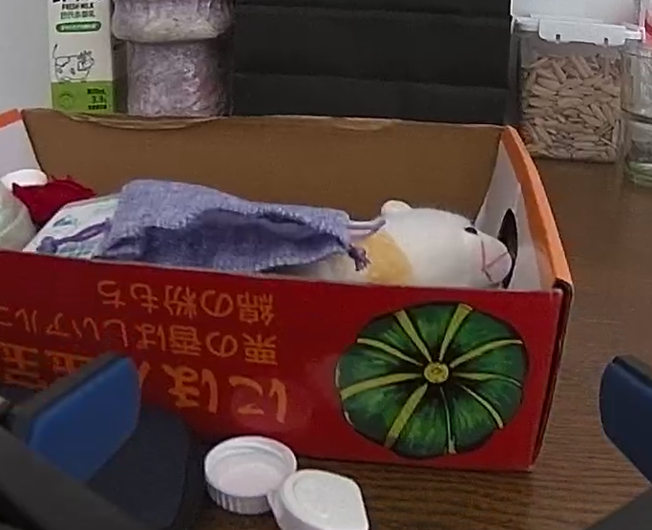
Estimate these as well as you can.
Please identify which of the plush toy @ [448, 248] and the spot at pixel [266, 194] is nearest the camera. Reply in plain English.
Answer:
The plush toy @ [448, 248] is the nearer one.
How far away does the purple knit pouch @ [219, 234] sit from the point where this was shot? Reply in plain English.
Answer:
Around 0.234 m.
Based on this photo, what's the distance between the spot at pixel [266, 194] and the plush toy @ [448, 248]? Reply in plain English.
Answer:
My estimate is 0.178 m.
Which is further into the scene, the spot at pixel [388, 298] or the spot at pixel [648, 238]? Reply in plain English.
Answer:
That's the spot at pixel [648, 238].
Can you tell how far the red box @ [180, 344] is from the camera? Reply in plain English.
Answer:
0.227 m.
